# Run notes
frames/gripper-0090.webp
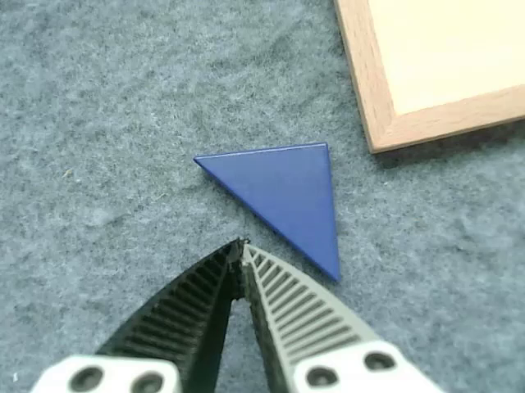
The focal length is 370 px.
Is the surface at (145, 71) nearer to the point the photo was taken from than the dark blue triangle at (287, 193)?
no

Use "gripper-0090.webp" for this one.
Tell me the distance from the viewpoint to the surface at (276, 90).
13.5 centimeters

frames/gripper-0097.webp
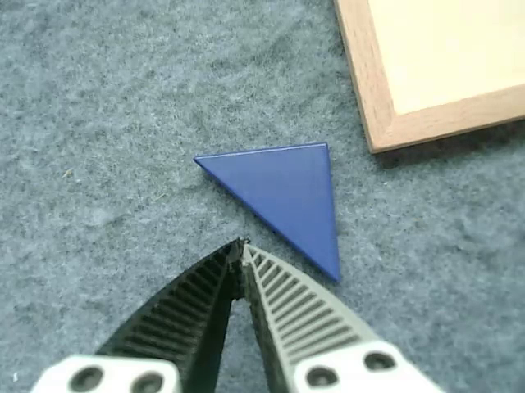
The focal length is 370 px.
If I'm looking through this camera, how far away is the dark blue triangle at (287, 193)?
12.2 centimeters

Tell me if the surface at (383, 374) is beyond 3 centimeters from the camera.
yes

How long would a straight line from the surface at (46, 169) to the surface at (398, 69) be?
13.8 centimeters

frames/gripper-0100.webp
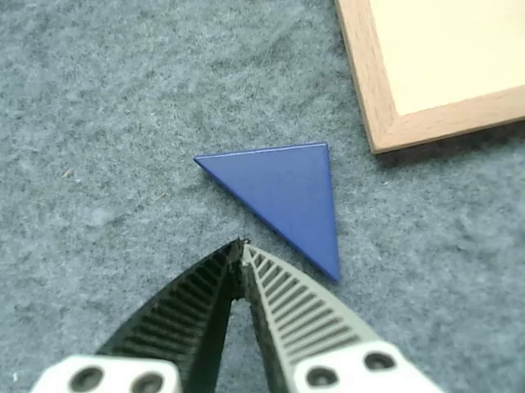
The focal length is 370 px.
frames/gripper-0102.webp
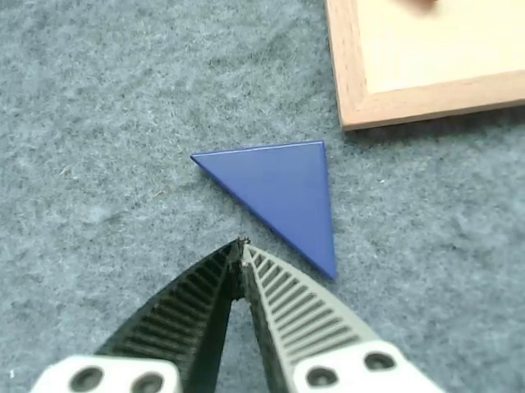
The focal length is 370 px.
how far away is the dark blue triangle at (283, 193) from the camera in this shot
12.3 centimeters

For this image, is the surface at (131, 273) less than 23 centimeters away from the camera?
yes

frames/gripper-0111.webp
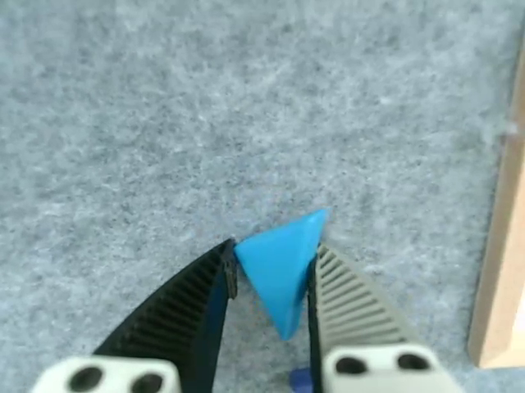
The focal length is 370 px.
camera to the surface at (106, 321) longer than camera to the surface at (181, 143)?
yes

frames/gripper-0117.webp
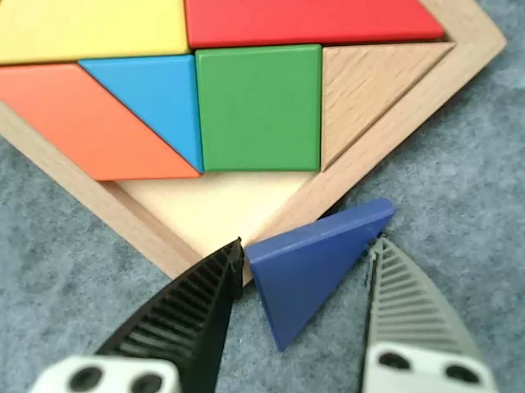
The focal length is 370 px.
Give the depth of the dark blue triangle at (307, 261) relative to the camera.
11.4 centimeters

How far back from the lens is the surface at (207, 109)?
10.7 centimeters

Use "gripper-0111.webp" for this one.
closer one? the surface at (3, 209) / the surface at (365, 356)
the surface at (365, 356)

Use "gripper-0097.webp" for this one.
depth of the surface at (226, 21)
13.9 centimeters

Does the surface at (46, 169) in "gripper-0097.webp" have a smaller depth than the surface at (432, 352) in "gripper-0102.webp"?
no

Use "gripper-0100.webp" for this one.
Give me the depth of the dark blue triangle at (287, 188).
12.2 centimeters

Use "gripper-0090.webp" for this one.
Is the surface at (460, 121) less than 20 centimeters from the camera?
yes

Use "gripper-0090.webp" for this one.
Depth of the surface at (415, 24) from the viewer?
12.5 centimeters

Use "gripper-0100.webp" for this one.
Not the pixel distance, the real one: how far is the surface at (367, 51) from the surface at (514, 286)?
8.8 centimeters

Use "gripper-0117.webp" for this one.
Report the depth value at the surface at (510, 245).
11.9 centimeters

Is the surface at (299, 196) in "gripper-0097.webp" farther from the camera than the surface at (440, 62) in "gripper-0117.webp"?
yes

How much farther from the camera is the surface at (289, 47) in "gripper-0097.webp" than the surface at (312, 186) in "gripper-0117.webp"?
2.2 centimeters

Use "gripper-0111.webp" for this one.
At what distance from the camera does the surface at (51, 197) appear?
10.3 centimeters

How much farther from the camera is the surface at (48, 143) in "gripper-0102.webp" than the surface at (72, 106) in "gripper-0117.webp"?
3.7 centimeters

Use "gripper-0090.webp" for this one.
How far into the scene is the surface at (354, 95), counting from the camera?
13.0 centimeters

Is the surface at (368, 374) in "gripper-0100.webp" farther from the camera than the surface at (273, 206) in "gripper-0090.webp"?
no

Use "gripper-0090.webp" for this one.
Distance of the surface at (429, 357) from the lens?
11.9 centimeters

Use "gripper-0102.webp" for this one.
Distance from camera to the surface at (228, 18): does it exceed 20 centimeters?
no

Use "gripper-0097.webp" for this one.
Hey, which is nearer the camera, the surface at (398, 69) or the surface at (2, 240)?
the surface at (398, 69)

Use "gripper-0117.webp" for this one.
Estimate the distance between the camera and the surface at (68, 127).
11.4 centimeters

